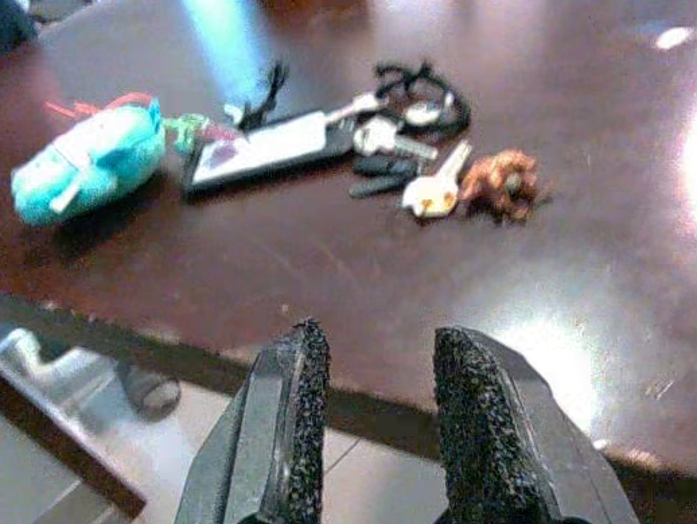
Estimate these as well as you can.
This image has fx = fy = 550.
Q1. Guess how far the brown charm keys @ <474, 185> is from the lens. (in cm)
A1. About 22.8 cm

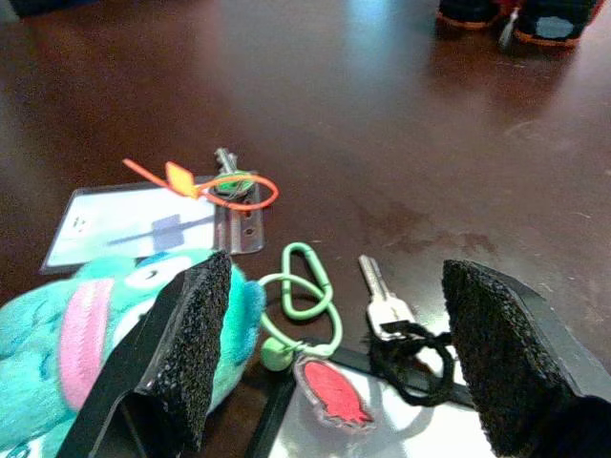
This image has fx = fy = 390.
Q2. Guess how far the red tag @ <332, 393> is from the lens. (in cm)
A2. About 14.2 cm

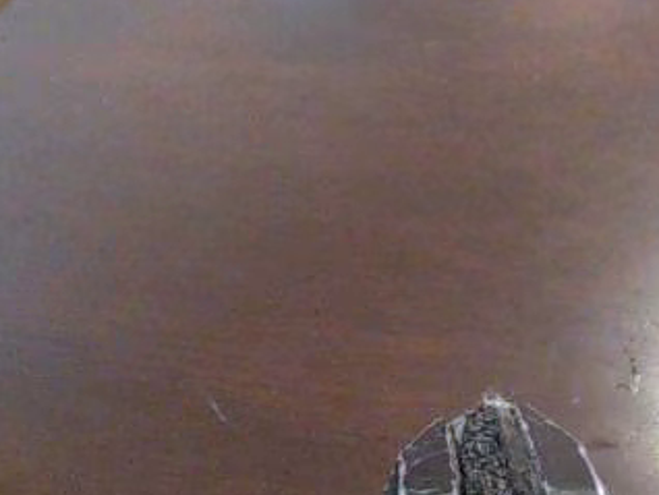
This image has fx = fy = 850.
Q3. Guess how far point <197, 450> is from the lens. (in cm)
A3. About 20.6 cm

